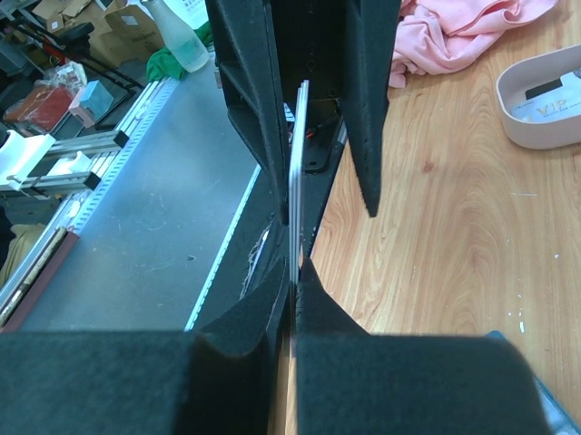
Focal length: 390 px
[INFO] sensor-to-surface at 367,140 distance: 5.1 in
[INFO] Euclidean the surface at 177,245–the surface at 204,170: 5.4 in
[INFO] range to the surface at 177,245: 21.7 in
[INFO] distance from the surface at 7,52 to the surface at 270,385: 198.8 in
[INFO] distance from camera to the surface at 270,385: 2.5 in
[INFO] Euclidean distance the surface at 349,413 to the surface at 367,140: 4.3 in
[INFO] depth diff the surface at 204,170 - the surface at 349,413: 23.6 in
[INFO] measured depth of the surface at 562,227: 13.0 in
